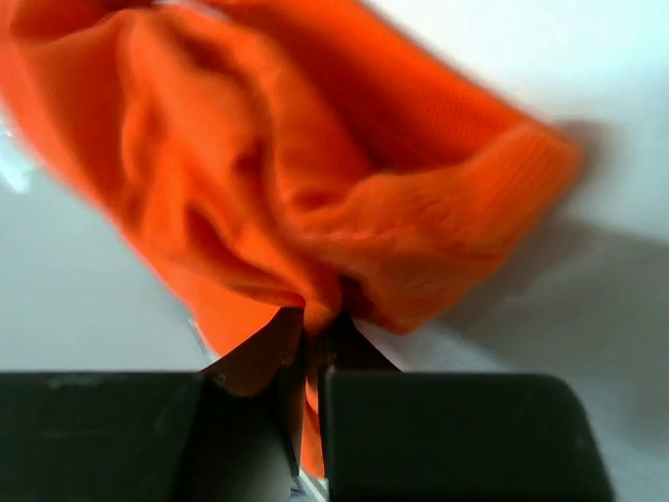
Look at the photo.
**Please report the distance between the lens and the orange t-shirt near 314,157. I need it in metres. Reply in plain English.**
The orange t-shirt near 314,157 sits 0.099 metres from the camera.

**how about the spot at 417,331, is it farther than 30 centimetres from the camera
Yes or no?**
No.

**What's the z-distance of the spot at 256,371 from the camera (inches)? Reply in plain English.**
The estimated depth of the spot at 256,371 from the camera is 3.0 inches.

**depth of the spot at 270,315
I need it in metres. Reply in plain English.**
The depth of the spot at 270,315 is 0.134 metres.

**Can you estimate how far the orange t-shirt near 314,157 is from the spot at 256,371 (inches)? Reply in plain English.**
The real-world distance between the spot at 256,371 and the orange t-shirt near 314,157 is approximately 2.0 inches.

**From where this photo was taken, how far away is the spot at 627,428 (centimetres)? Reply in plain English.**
The spot at 627,428 sits 7.7 centimetres from the camera.

